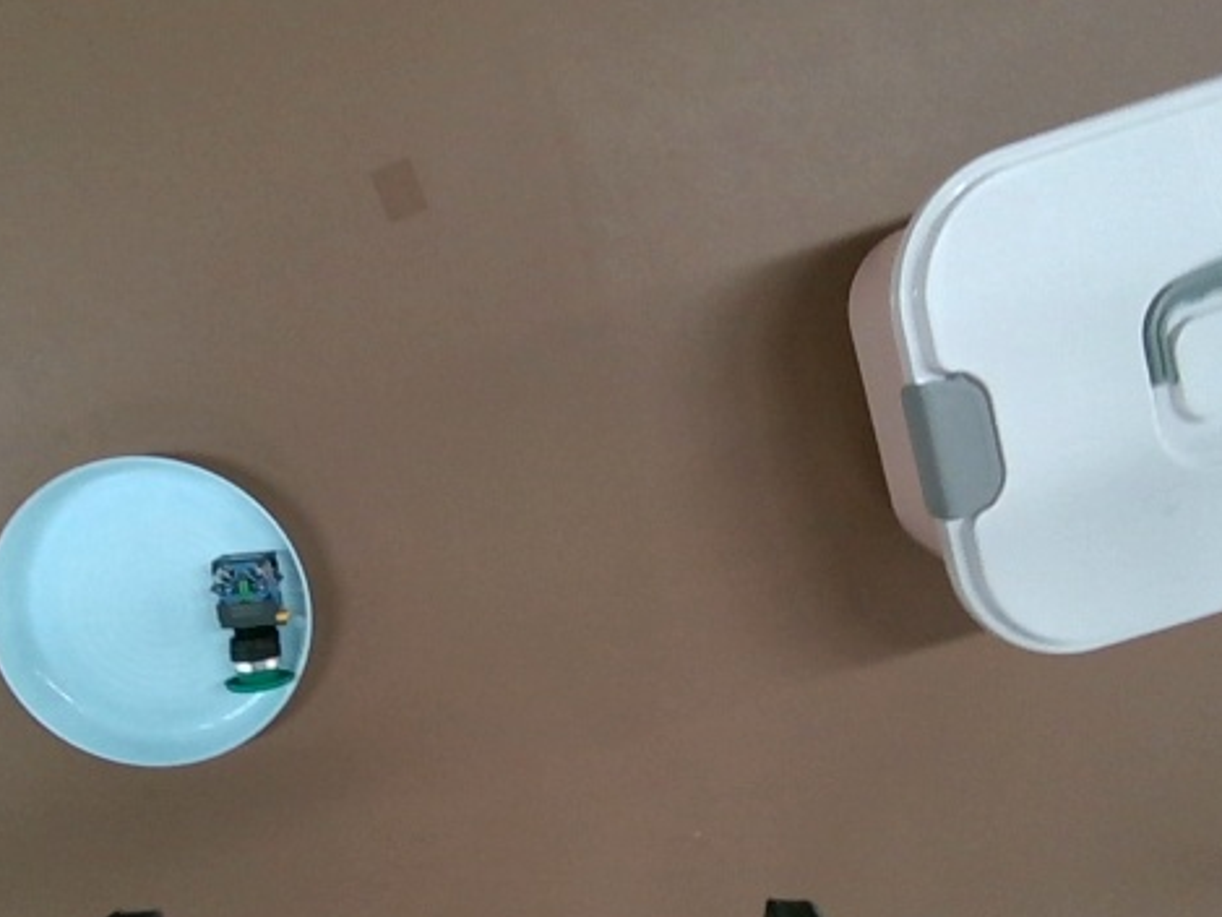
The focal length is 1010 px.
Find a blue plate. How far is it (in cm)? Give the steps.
Position in the image: (61, 663)
Edges: (149, 457), (149, 767)
Apparent span = 767 − 457 = 310 px
Real span ≈ 18.5 cm
Distance = focal length × real span / apparent span = 1010 × 18.5 / 310 = 60.3 cm
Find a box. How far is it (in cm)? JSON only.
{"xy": [1152, 397], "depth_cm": 44.9}
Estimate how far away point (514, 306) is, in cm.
57.5
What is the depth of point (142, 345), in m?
0.565
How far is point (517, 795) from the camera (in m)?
0.633
